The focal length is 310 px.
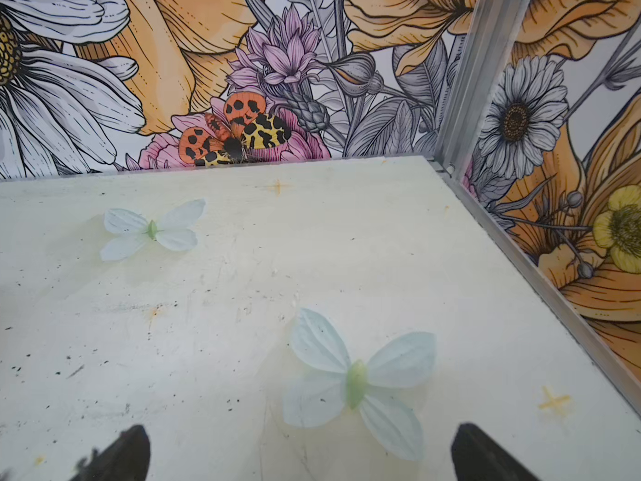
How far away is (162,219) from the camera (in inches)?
12.58

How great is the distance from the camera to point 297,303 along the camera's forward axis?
9.73 inches

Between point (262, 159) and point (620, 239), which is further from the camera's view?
point (262, 159)

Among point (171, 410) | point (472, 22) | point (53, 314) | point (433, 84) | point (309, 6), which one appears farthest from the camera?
point (433, 84)

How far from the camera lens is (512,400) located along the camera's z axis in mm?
200

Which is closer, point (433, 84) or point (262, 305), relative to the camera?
point (262, 305)

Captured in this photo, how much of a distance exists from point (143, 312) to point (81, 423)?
7.9cm

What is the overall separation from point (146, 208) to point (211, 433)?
0.811ft

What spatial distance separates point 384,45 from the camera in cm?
40.2

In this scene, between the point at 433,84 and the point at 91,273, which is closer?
the point at 91,273

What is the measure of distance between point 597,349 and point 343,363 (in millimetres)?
187

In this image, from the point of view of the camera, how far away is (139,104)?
1.254ft

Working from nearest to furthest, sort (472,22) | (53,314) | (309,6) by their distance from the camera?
(53,314) < (309,6) < (472,22)

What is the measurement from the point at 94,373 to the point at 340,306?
0.180 metres

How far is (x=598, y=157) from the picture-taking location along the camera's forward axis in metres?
0.297

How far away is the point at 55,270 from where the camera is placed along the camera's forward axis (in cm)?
26.2

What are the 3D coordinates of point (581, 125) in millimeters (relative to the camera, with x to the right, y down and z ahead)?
(242, -99, 310)

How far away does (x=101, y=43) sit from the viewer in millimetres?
340

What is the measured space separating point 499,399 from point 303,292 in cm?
15.2

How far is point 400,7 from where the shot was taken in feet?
1.252

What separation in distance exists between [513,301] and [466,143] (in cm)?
26.8

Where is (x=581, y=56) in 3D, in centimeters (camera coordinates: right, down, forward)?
(23.6, -15.5, 30.7)

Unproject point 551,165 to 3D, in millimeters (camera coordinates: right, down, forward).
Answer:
(239, -71, 343)
